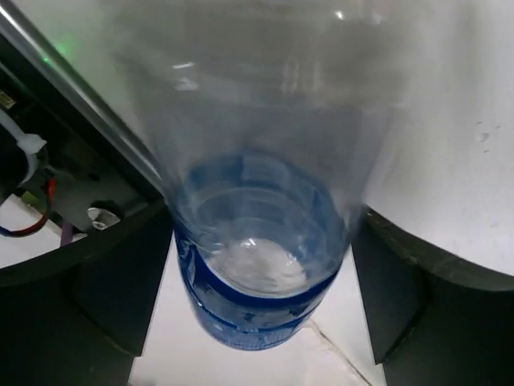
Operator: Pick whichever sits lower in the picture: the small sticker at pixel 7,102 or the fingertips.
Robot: The fingertips.
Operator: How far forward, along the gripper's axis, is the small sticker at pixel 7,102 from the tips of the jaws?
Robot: 1.0 inches.
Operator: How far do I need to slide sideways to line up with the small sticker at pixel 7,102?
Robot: Left 3.9 inches.
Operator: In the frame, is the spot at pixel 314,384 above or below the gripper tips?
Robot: Below.
